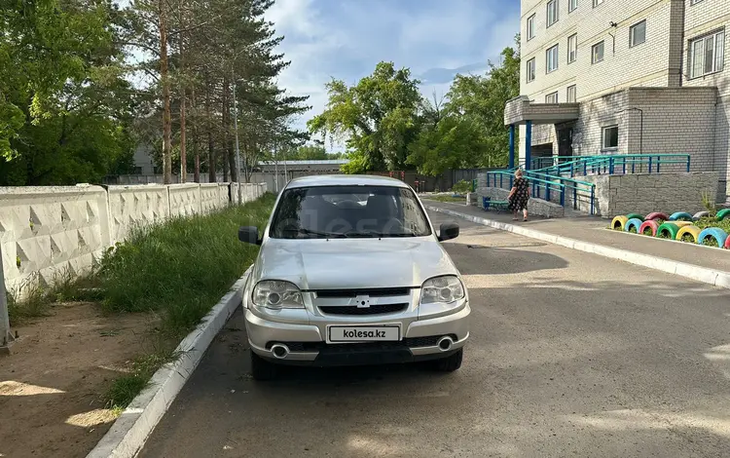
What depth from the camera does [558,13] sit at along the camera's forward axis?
97.8 feet

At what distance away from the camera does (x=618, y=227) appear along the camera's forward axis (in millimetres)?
13305

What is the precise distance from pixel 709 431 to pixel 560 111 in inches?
945

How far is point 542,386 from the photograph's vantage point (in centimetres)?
404

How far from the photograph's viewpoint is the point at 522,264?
31.1ft

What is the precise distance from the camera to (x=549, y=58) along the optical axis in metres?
31.5

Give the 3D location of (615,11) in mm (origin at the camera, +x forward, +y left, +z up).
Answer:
(24312, -11671, 10130)

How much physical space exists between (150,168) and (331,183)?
81.3m

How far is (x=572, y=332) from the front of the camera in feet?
17.6

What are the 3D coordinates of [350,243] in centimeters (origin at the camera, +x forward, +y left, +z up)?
(447, 12, -12)

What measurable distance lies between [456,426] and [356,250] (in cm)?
153

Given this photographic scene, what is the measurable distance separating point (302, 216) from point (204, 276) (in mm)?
2707

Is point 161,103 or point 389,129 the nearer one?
point 161,103

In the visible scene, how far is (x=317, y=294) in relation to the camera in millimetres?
3746

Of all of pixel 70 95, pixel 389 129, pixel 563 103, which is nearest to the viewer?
pixel 563 103

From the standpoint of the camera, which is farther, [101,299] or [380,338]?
[101,299]

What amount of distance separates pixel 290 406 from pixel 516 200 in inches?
539

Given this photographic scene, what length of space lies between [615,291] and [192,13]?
2335cm

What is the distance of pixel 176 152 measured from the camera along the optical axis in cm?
4338

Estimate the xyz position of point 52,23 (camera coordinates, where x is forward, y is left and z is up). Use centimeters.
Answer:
(784, 470, 308)

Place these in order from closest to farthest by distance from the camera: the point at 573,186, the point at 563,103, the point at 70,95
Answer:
the point at 573,186 < the point at 563,103 < the point at 70,95

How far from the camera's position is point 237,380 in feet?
14.1

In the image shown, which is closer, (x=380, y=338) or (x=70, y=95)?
(x=380, y=338)
